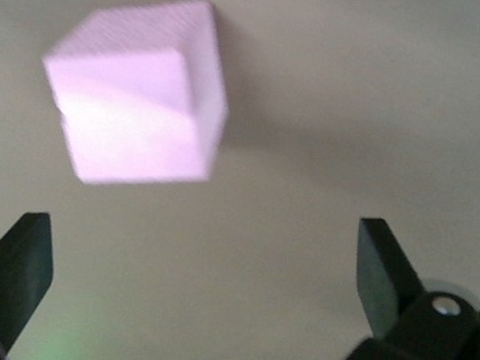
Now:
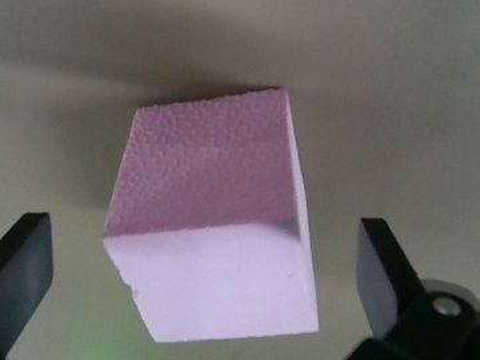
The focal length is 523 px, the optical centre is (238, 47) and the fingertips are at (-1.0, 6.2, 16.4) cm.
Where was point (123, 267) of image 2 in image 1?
[58, 95]
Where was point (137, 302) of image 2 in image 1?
[67, 134]
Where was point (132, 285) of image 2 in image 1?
[63, 112]
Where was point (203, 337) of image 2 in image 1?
[116, 177]
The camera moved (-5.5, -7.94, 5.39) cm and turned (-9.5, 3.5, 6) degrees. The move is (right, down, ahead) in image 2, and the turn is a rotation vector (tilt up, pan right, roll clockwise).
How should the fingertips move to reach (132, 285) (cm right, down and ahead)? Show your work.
Same point in image 1: (63, 112)
Lens distortion: small
Corrected for the turn = (63, 112) rotated by (9.5, -3.5, -6) degrees = (32, 45)
Parallax in y = 45 - 285 = -240 px
Pixels from centre = 45 - 47 = -2 px
Depth = (focal length * move down - pixels from centre * move ahead) / parallax = (523 * (-7.94) - (-2) * 5.39) / (-240) = (-4152.62 - (-10.78)) / (-240) = -4141.84 / (-240) = 17.3 cm
Right of the camera = (x - centre x) * depth / focal length = (132 - 238) * 17.3 / 523 = -3.5 cm
Down from the camera = (y - centre y) * depth / focal length = (285 - 47) * 17.3 / 523 = 7.9 cm
From the fingertips = (right, down, depth) - fingertips = (-3.5, 7.9, 17.3) - (-1.0, 6.2, 16.4) = (-2.5, 1.7, 0.9) cm
Between the fingers? maybe
